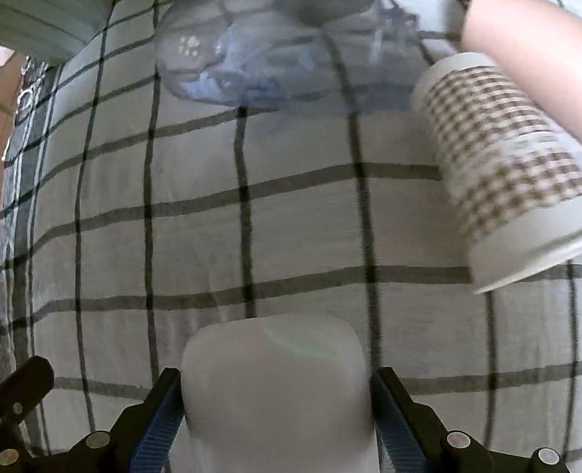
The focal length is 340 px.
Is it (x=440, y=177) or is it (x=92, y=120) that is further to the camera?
(x=92, y=120)

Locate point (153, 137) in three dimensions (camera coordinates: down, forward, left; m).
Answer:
(-0.067, 0.199, 0.087)

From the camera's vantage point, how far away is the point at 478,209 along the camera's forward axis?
10.9cm

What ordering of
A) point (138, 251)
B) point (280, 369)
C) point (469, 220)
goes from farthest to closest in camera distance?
1. point (138, 251)
2. point (469, 220)
3. point (280, 369)

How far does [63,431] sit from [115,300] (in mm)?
116

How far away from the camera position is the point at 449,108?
0.12m

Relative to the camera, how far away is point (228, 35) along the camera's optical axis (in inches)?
5.06

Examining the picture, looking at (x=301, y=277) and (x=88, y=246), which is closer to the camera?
(x=301, y=277)

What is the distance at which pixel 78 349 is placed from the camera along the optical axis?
7.05 inches

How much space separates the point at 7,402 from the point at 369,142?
0.697 feet

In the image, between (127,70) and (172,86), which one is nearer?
(172,86)

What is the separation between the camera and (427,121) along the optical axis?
13.6 centimetres

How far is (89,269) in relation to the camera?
0.19 metres

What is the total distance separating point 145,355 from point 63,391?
0.09 m

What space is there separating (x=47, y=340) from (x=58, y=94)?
224 mm

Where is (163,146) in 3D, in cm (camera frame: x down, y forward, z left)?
(-5.9, 19.5, 7.9)

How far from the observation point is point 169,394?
0.09m

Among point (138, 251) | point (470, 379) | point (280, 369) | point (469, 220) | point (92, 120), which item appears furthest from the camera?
point (92, 120)

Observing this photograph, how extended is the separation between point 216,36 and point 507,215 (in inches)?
5.39

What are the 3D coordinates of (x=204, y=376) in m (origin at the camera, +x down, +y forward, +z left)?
(0.041, 0.091, 0.026)

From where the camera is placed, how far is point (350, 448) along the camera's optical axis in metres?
0.08

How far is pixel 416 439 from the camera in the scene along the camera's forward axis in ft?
0.22

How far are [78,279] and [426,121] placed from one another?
223 mm
